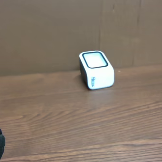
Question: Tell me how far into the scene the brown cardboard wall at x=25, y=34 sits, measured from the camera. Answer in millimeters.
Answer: 551 millimeters

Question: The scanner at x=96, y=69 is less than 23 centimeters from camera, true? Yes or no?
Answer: no

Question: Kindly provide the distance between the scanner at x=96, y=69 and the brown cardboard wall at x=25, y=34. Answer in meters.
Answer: 0.283 meters

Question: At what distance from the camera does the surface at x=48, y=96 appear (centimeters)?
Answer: 46.7 centimeters

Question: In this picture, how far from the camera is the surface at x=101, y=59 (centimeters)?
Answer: 51.7 centimeters

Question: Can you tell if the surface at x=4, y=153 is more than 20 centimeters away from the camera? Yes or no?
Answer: no

